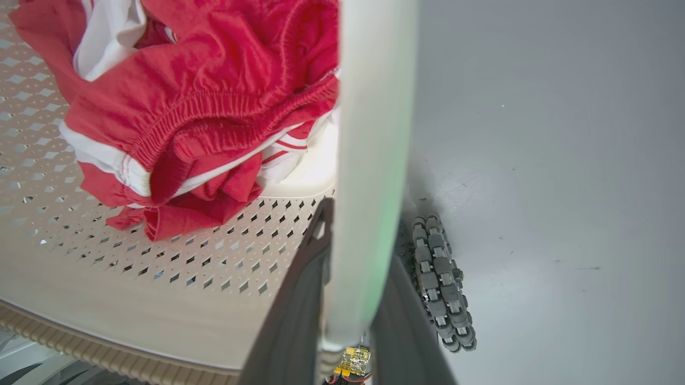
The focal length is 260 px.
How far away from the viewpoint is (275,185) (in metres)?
0.24

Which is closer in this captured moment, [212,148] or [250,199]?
[212,148]

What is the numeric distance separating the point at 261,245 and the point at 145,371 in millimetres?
101

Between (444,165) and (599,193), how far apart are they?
0.428 ft

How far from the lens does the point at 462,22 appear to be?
0.595 ft

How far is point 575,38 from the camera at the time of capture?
0.17 metres

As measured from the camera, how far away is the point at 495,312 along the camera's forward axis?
0.29 meters

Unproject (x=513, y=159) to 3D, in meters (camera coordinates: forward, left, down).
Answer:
(0.216, -0.142, -0.025)

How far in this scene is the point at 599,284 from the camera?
25.1cm

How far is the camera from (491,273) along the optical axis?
0.27 m

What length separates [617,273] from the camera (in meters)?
0.24

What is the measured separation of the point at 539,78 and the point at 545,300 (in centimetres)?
22.7

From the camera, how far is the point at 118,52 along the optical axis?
0.17 meters

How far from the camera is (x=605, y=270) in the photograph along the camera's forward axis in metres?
0.24

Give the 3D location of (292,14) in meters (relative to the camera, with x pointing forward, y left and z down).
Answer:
(0.153, 0.028, -0.101)

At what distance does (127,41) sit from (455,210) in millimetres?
288

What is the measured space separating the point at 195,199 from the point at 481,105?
24.0cm

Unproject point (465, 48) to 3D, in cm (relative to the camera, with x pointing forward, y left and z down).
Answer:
(18.8, -9.0, -10.0)

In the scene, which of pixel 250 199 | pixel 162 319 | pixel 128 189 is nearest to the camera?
pixel 162 319

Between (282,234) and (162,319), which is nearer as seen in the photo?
(162,319)

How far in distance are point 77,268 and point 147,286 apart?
0.184 feet

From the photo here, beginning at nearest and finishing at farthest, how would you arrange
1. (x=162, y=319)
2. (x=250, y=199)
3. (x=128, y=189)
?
(x=162, y=319), (x=128, y=189), (x=250, y=199)

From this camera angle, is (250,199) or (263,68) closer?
(263,68)
